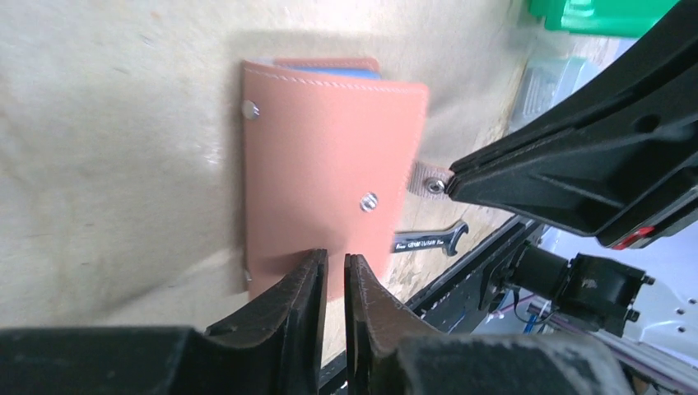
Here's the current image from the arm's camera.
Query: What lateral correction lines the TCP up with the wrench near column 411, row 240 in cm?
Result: From here, 5.0 cm to the right.
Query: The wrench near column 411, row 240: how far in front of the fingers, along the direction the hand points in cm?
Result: 7.3 cm or so.
